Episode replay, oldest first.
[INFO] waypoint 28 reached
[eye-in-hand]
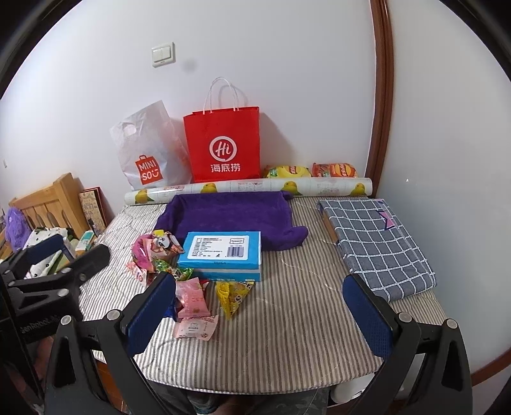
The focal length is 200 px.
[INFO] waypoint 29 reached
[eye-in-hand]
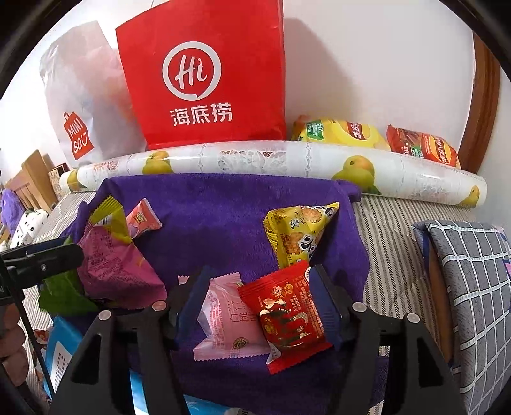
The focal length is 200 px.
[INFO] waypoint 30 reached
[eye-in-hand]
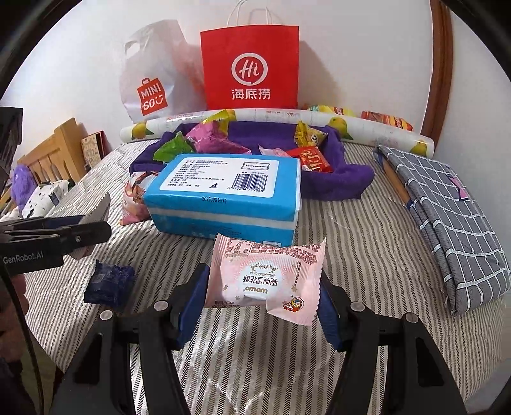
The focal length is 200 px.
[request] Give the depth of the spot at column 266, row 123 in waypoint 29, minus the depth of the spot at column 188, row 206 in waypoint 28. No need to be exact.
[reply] -35 cm.
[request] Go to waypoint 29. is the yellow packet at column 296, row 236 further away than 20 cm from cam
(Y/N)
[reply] N.
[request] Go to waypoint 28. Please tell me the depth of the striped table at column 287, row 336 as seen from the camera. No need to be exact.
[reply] Around 28 cm.
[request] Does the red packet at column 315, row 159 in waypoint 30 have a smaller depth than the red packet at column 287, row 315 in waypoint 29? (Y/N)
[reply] N.
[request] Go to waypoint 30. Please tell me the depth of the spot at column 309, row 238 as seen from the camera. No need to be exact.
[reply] Around 21 cm.
